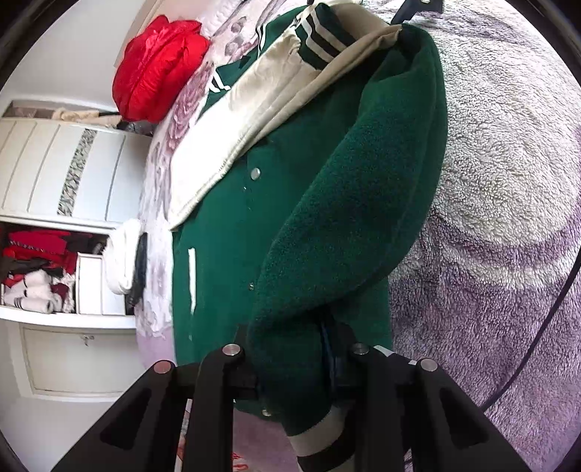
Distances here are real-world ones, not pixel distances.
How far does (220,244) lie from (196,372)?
0.252 metres

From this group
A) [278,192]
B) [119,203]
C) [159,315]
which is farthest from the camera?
[119,203]

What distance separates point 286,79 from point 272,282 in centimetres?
25.9

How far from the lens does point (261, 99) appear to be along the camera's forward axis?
10.91 inches

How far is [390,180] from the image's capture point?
92 mm

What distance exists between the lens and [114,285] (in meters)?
0.778

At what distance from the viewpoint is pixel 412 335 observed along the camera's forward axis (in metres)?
0.169

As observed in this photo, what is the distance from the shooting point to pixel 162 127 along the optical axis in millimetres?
1031

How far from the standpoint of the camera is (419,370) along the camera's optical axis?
0.203 ft

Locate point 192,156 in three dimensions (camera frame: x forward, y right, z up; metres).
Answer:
(0.424, -0.203, 0.166)

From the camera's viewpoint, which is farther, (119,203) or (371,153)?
(119,203)

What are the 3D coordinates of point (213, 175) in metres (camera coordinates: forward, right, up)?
(0.342, -0.123, 0.097)

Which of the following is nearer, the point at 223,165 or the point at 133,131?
the point at 223,165

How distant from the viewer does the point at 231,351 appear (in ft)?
0.255

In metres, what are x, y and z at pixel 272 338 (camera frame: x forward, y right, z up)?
(0.089, -0.008, -0.043)

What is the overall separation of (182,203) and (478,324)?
0.487 metres

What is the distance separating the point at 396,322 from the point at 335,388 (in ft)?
0.475

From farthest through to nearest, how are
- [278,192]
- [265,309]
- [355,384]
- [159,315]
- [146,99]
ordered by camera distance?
[146,99] > [159,315] > [278,192] > [265,309] > [355,384]

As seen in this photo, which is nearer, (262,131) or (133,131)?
(262,131)

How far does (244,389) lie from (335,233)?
72 millimetres

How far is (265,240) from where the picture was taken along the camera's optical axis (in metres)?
0.251

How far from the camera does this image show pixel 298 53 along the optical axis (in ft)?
0.694

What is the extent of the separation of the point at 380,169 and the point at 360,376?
0.277ft
